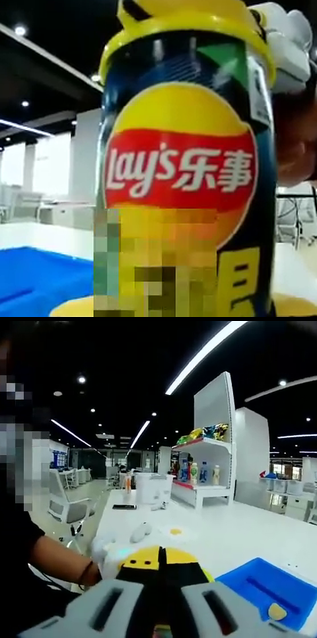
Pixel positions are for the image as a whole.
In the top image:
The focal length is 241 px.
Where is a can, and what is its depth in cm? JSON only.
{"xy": [184, 213], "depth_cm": 6.5}
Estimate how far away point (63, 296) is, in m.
0.17
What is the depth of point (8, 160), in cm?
501.5
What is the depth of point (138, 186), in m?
0.07
